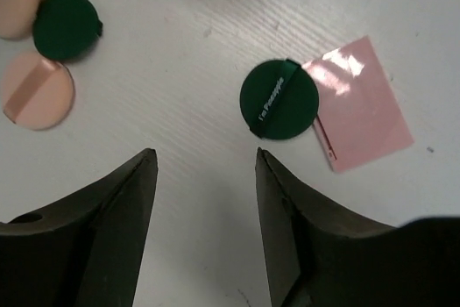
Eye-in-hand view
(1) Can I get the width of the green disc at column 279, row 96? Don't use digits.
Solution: Five centimetres
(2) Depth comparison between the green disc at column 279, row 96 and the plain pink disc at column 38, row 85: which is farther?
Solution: The plain pink disc
